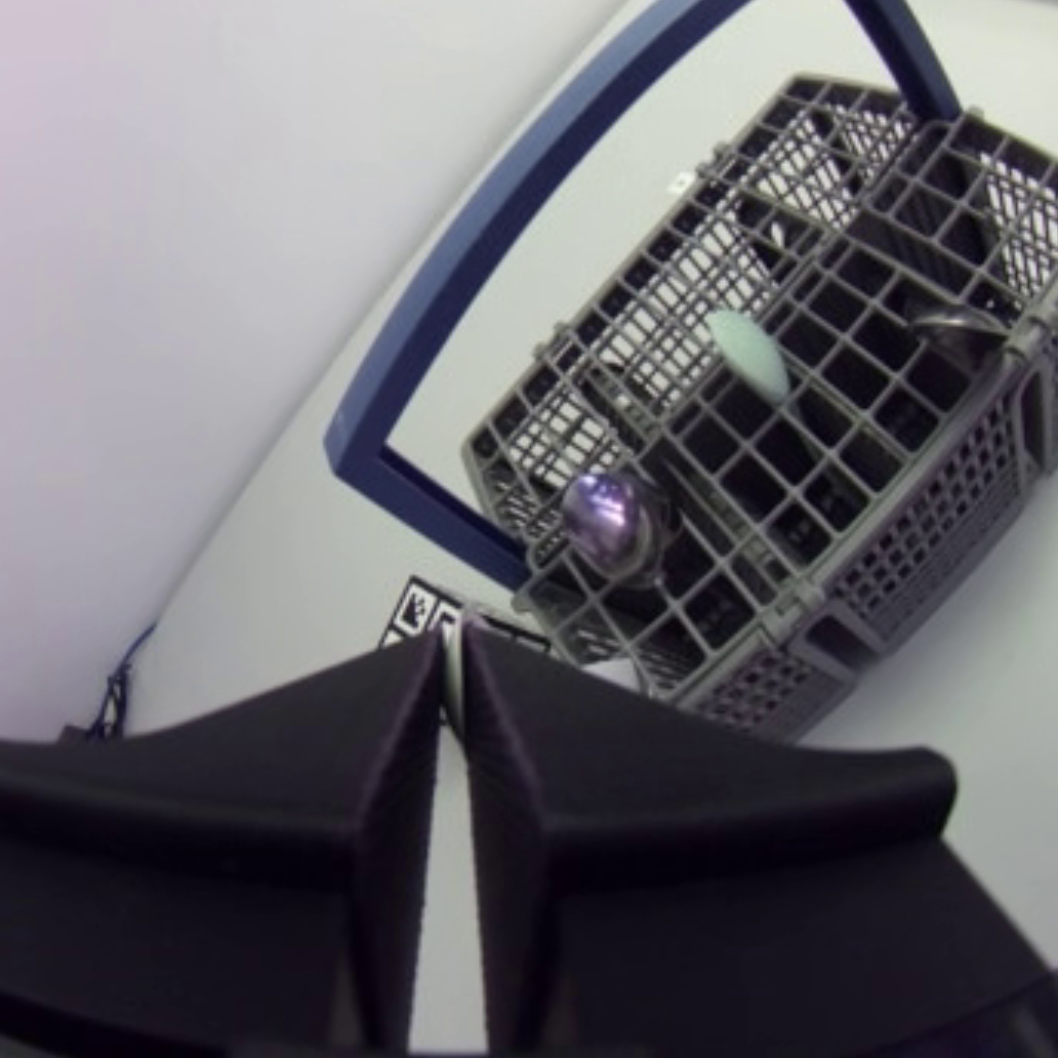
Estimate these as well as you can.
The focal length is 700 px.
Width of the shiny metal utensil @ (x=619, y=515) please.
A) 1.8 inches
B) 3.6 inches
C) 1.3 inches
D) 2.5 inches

C

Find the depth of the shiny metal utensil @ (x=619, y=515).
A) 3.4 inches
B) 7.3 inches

B

